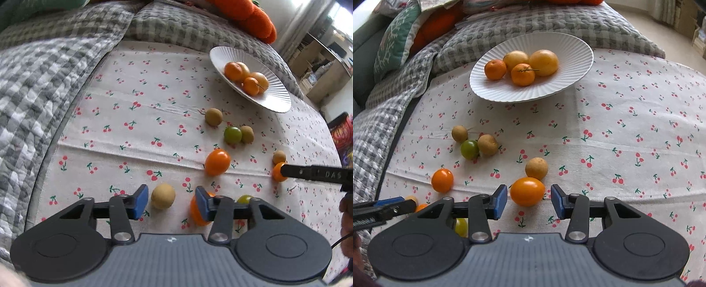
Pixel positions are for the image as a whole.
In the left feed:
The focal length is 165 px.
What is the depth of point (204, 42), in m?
0.33
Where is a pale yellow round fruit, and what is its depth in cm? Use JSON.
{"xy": [163, 196], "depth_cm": 16.1}
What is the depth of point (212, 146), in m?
0.23
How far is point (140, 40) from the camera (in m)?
0.32
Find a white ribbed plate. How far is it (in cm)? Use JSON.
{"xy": [275, 103], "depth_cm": 28.7}
